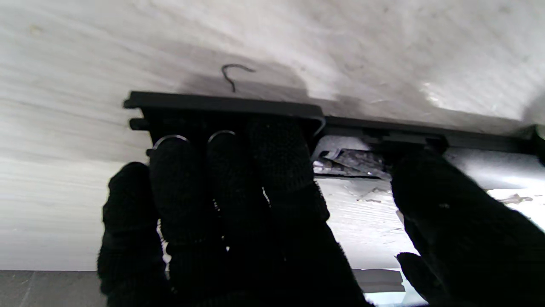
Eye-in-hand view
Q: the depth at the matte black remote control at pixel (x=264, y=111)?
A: 6.2 centimeters
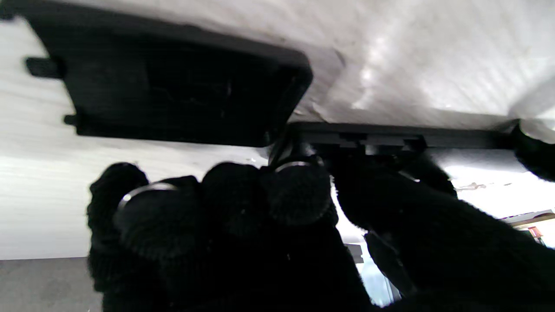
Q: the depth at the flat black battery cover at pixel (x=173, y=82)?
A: 5.9 centimeters
